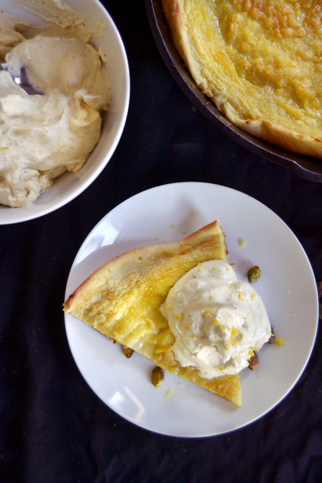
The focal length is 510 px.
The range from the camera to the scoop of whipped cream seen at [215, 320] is 358 millimeters.
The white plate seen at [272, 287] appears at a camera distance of 400 millimeters.
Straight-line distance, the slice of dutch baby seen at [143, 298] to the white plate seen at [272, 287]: 102 millimeters.
